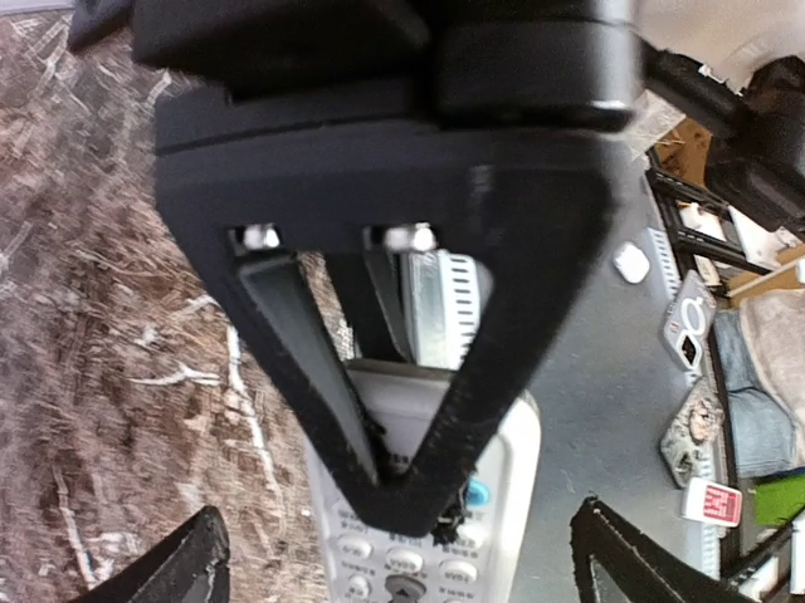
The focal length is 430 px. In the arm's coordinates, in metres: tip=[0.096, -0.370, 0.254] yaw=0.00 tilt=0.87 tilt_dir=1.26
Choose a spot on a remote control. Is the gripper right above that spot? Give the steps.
Remote control: at (372, 565)
Going straight down, the gripper lands at: (402, 531)
Error right in the picture ≈ -0.007 m
Error up in the picture ≈ -0.009 m
Picture right, in the arm's axes = (cos(yaw), sin(yaw)) = (cos(0.00), sin(0.00)) = (1.000, 0.000)
Picture up, in the arm's axes = (-sin(yaw), cos(yaw)) = (0.000, 1.000)
Move = error right * picture right + error up * picture up = -0.007 * (1.000, 0.000) + (-0.009) * (0.000, 1.000) = (-0.007, -0.009) m
Goal = tip + move = (0.096, -0.370) + (-0.007, -0.009) = (0.089, -0.379) m
Length of the move = sqrt((-0.007)^2 + (-0.009)^2) = 0.011 m
Lined up (within 0.02 m)? 0.011 < 0.02, so yes
